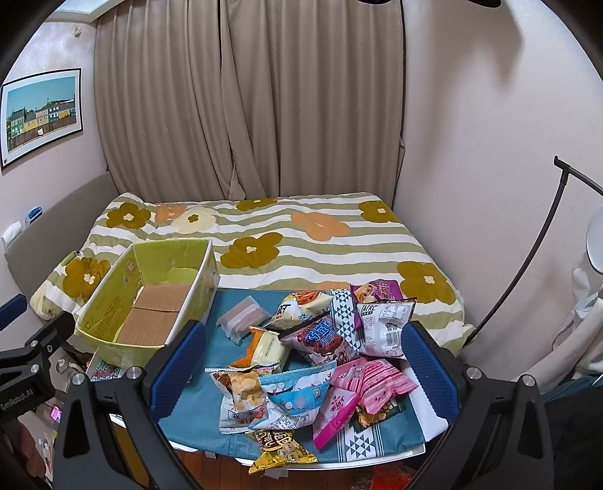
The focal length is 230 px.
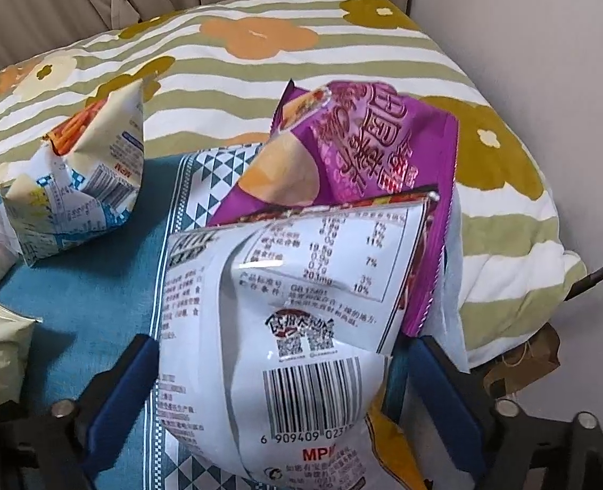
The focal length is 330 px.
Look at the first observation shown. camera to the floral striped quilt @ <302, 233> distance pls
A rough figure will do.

The scene depth at the floral striped quilt @ <302, 233> is 103 centimetres.

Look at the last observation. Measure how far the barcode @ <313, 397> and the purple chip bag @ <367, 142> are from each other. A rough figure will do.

Measured point to point, the barcode @ <313, 397> and the purple chip bag @ <367, 142> are 10 centimetres apart.

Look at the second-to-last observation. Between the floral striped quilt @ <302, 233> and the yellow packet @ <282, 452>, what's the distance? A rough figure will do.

The segment joining the floral striped quilt @ <302, 233> and the yellow packet @ <282, 452> has a length of 89 centimetres.

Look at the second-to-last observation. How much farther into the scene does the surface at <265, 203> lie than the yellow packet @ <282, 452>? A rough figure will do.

Depth-wise, the surface at <265, 203> exceeds the yellow packet @ <282, 452> by 113 centimetres.

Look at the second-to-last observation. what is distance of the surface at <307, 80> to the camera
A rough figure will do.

Seen from the camera, the surface at <307, 80> lies at a depth of 113 centimetres.

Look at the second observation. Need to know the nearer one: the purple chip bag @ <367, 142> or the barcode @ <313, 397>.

The purple chip bag @ <367, 142> and the barcode @ <313, 397> differ in depth, and the closer of them is the barcode.

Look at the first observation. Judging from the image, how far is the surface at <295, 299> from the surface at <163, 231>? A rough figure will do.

Straight-line distance, the surface at <295, 299> to the surface at <163, 231>: 104 centimetres.

